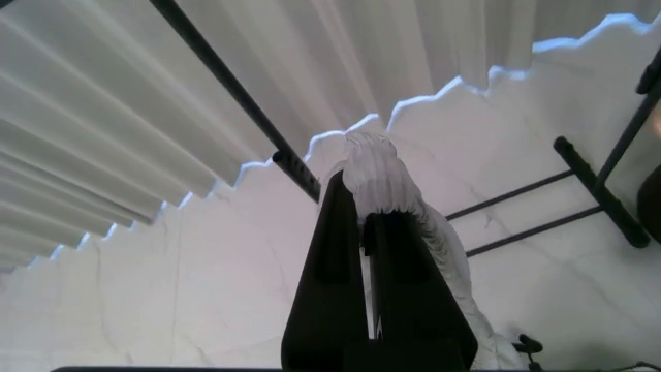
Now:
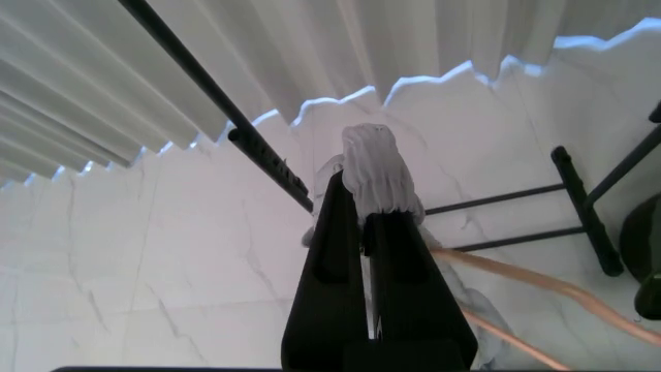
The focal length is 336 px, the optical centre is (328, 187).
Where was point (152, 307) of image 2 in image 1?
[192, 357]
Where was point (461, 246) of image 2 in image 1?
[487, 244]
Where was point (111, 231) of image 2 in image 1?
[141, 289]
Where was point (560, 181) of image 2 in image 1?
[567, 168]
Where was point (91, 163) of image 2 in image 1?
[115, 226]
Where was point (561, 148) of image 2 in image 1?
[561, 138]
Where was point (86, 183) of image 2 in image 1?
[110, 247]
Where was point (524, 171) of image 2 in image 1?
[531, 165]
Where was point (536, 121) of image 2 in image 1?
[532, 118]
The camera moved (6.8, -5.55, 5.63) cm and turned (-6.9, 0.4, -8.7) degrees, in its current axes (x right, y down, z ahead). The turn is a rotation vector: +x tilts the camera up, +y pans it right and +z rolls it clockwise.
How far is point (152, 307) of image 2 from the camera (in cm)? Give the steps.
Match in image 1: (192, 357)
Lens distortion: small
Corrected for the turn = (192, 357) rotated by (6.9, -0.4, 8.7) degrees = (176, 288)
Disparity in x = 176 − 152 = 24 px
Pixels from centre = 176 − 328 = -152 px
Depth = (focal length × move right − pixels from centre × move ahead) ÷ disparity = (336 × 6.8 − (-152) × 5.63) ÷ 24 = (2284.8 − (-855.76)) ÷ 24 = 3140.56 ÷ 24 = 130.9 cm
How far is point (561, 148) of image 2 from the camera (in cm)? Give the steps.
Match in image 1: (561, 138)
Lens distortion: small
Corrected for the turn = (561, 138) rotated by (6.9, -0.4, 8.7) degrees = (570, 133)
Disparity in y = 133 − 148 = -15 px
Pixels from centre = 133 − 187 = -54 px
Depth = (focal length × move down − pixels from centre × move ahead) ÷ disparity = (336 × (-5.55) − (-54) × 5.63) ÷ (-15) = (-1864.8 − (-304.02)) ÷ (-15) = -1560.78 ÷ (-15) = 104.1 cm
